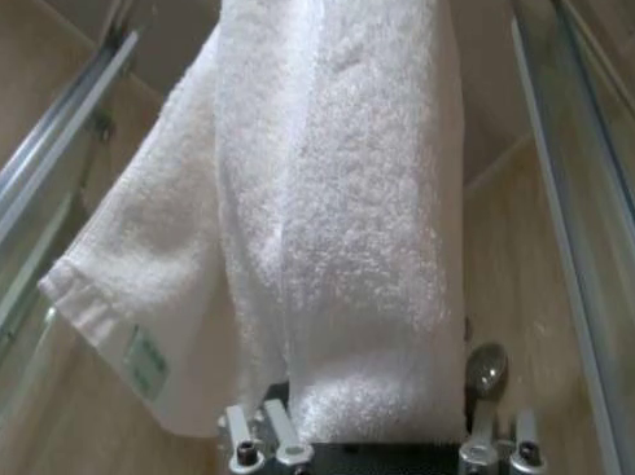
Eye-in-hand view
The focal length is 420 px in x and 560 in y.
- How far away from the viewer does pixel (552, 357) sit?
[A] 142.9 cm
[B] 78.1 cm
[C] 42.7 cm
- B
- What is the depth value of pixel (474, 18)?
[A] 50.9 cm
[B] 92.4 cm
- B
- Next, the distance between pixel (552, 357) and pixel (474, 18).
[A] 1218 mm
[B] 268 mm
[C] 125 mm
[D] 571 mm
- D
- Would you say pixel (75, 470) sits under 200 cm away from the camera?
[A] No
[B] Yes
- B
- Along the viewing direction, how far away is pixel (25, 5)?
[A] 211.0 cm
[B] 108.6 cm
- B
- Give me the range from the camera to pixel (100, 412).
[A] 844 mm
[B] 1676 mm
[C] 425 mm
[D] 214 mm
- A
